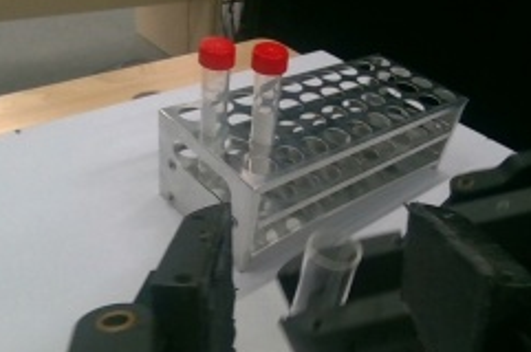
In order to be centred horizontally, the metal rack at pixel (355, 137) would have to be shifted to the left.
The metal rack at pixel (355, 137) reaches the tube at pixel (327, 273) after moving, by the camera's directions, 4cm to the left, 8cm down and 20cm back.
